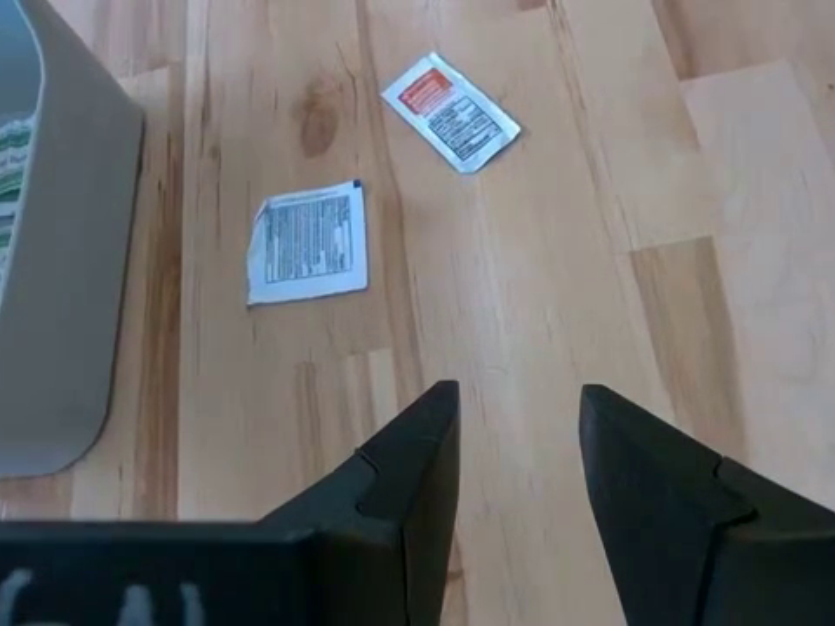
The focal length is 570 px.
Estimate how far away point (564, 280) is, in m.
0.213
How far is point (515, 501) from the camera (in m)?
0.191
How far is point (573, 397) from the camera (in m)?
0.199
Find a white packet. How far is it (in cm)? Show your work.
Location: (460, 120)
Edges: (426, 138), (476, 87)
Span in the image = sqrt((476 - 426)**2 + (138 - 87)**2) = 71 px
True span ~ 3.2 cm
Distance = focal length * true span / span in the image = 570 * 3.2 / 71 = 25.7 cm
